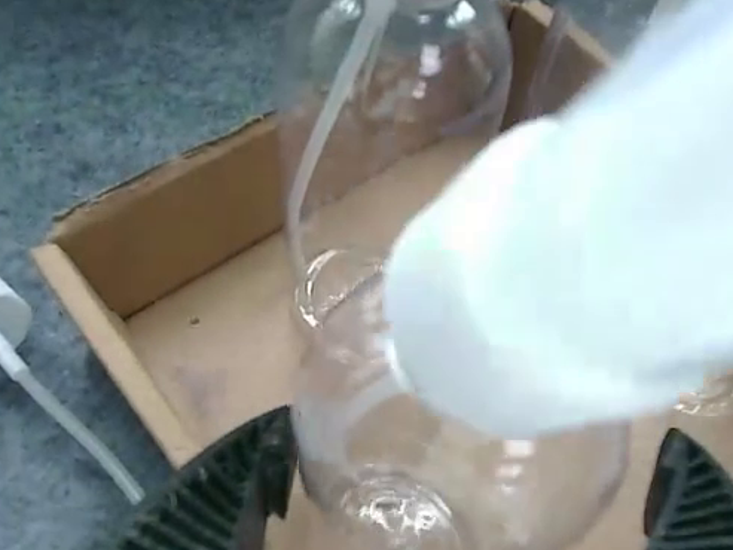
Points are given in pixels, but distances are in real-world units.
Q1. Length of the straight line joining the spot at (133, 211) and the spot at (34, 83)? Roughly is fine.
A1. About 0.11m

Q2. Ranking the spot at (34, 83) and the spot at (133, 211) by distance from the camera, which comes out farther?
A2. The spot at (34, 83)

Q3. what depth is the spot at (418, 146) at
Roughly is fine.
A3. About 0.12m

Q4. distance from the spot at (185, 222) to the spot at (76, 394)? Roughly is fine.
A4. About 0.05m

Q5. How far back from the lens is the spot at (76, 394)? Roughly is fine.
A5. About 0.17m

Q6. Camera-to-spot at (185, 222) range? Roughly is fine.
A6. About 0.17m

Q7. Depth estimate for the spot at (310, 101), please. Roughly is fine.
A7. About 0.12m

